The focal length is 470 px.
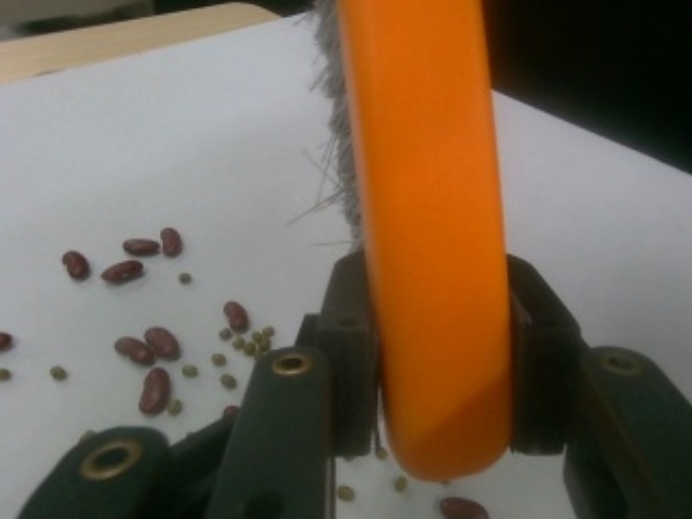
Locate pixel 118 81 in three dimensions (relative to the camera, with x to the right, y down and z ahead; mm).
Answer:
(-151, -119, 326)

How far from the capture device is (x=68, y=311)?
19.5 cm

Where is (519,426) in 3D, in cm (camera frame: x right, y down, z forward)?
(3.0, 2.9, 7.9)

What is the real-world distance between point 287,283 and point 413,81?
15.5cm

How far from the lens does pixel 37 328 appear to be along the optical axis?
0.615ft

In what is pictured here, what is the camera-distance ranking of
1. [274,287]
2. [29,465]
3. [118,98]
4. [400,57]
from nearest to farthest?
1. [400,57]
2. [29,465]
3. [274,287]
4. [118,98]

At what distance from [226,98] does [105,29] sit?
0.183 metres

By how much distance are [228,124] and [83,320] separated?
16.1 cm

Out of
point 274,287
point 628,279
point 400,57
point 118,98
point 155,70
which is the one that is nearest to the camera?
point 400,57

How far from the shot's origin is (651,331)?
0.224 metres

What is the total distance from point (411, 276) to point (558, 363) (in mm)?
28

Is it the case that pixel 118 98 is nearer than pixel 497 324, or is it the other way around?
pixel 497 324

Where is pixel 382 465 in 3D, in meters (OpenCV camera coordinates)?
(0.013, 0.072, 0.164)

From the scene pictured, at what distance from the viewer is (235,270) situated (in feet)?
0.724

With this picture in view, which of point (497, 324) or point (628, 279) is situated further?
point (628, 279)

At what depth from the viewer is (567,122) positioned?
385 mm

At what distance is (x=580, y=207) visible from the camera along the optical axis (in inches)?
11.55

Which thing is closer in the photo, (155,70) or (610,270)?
(610,270)

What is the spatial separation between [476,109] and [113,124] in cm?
27.3

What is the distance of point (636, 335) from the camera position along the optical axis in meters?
0.221

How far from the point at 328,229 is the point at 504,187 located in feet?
0.411

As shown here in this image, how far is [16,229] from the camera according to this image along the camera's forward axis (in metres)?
0.222

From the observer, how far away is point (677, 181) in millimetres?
334
